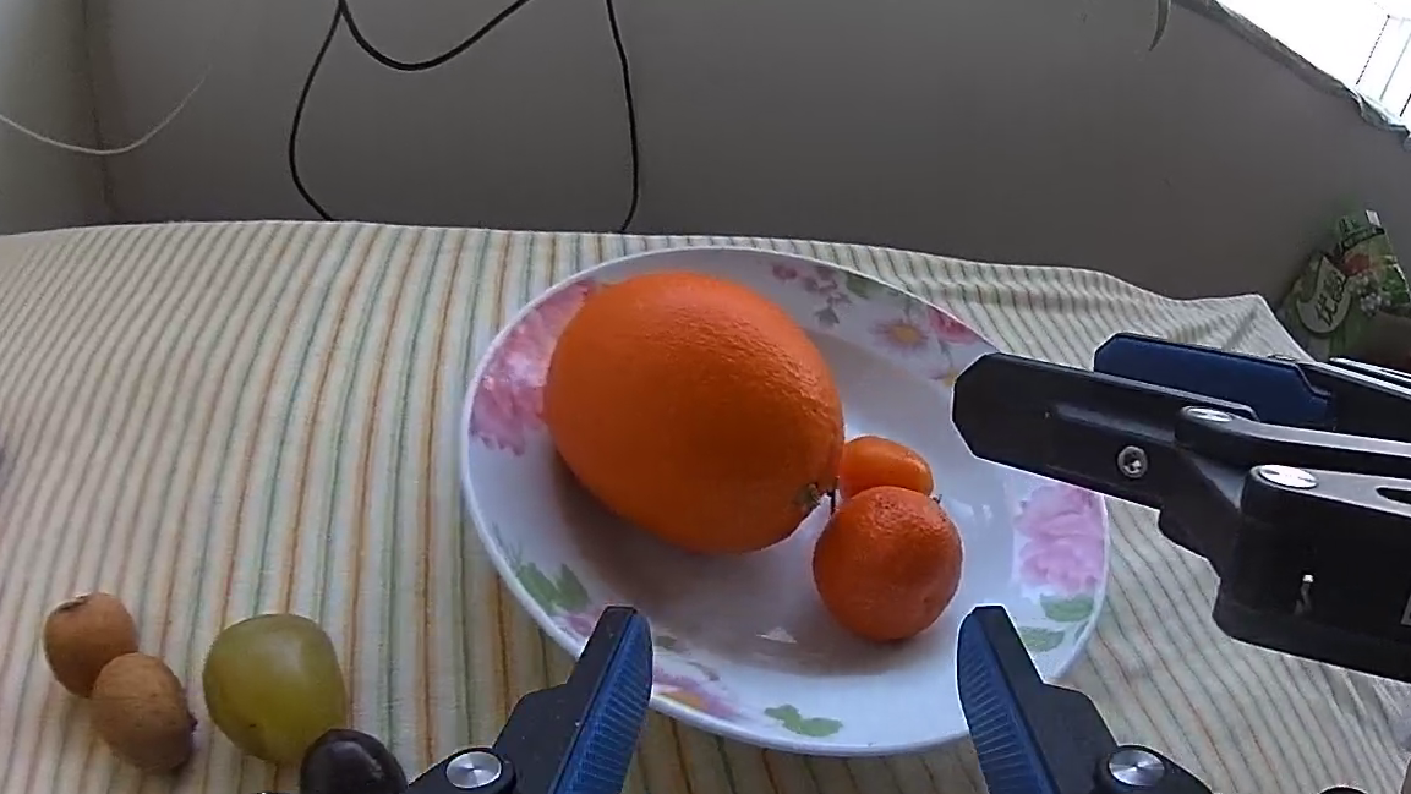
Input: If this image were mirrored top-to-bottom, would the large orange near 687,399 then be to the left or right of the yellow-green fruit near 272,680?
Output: right
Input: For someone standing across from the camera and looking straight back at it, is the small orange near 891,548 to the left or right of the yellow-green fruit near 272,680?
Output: left
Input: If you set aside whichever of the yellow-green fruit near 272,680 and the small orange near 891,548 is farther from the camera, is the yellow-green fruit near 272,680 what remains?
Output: yes
